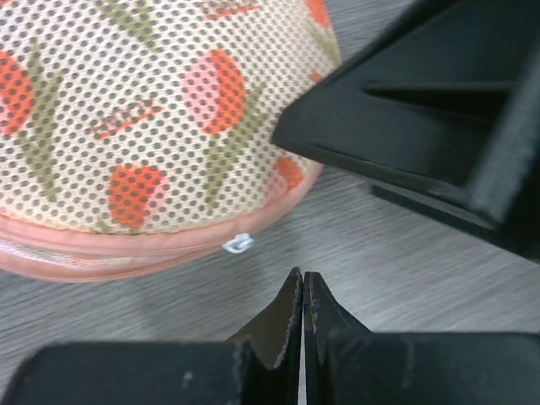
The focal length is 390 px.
left or right from the fingertips to the laundry bag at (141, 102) = left
the laundry bag offset from fingertips along pointing direction (millimeters) = 30
